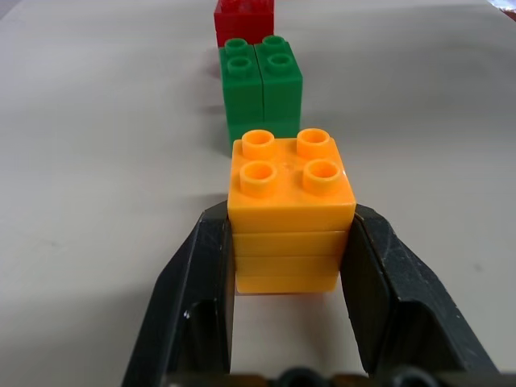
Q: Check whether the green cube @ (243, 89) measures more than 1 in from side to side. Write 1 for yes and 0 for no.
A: 0
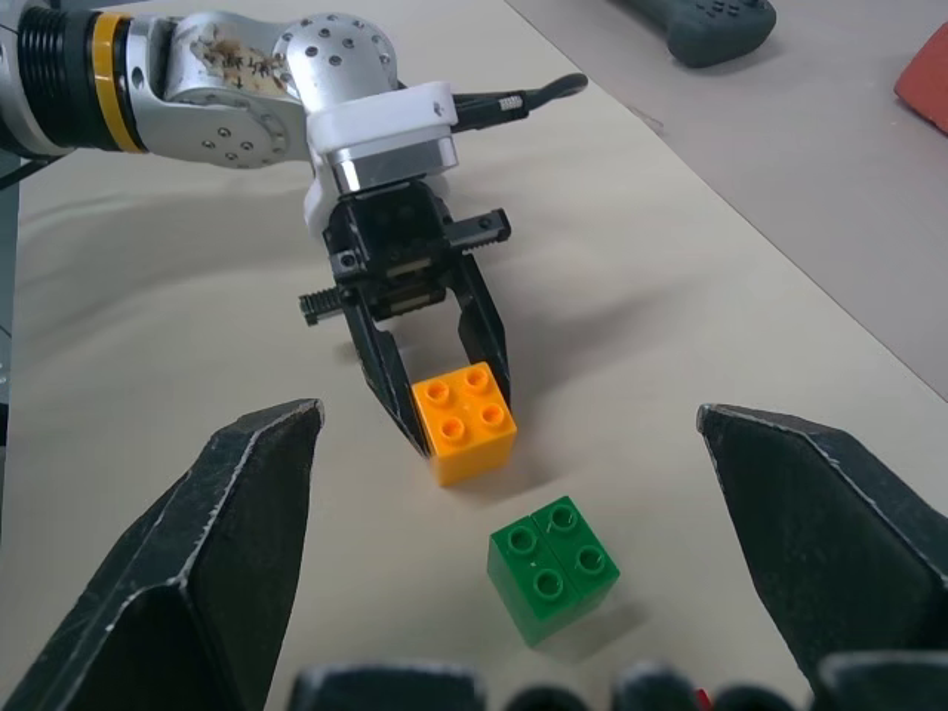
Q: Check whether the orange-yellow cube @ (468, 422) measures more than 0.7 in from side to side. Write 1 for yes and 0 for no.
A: 1
